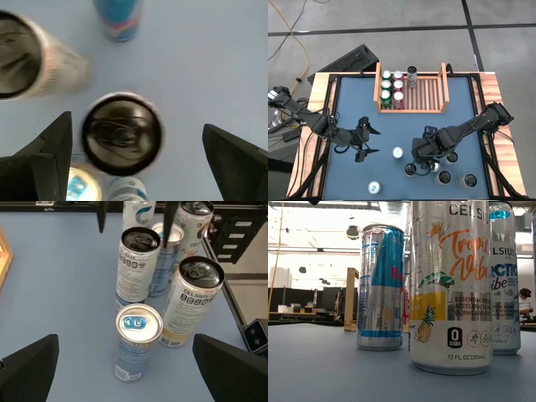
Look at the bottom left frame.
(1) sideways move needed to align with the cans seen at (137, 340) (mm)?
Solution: That's 22mm right.
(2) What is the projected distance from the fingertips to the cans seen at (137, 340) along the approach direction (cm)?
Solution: 10cm in the pointing direction.
